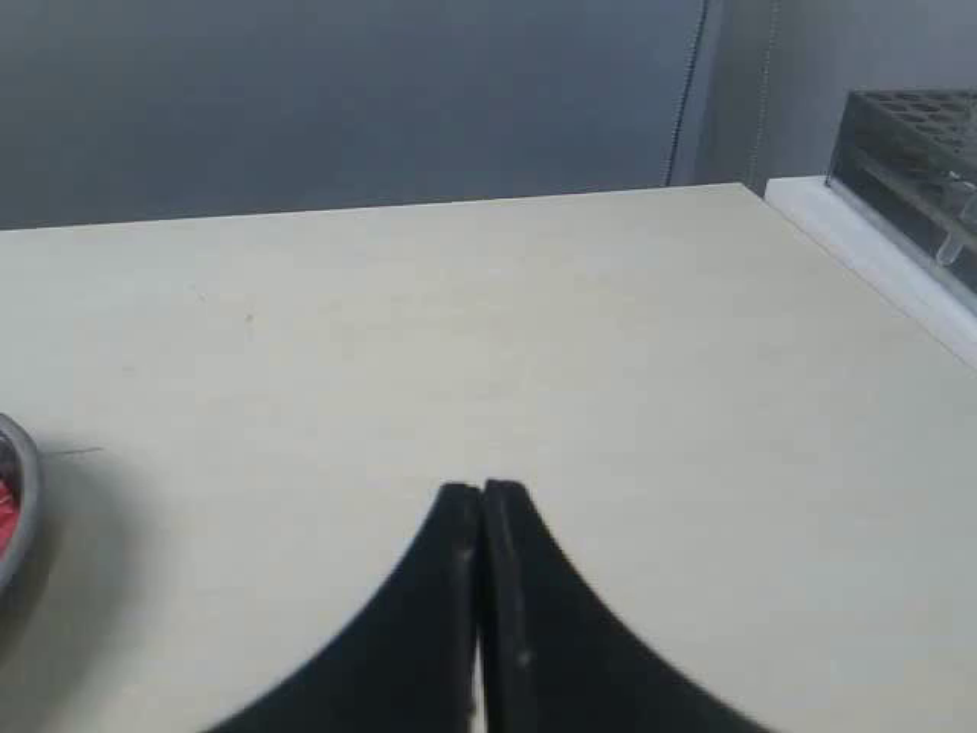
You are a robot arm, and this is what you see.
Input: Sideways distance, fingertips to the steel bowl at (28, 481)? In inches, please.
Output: 7.6 inches left
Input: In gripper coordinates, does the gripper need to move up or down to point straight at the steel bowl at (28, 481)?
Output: down
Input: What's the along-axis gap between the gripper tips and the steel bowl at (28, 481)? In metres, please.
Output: 0.182 metres
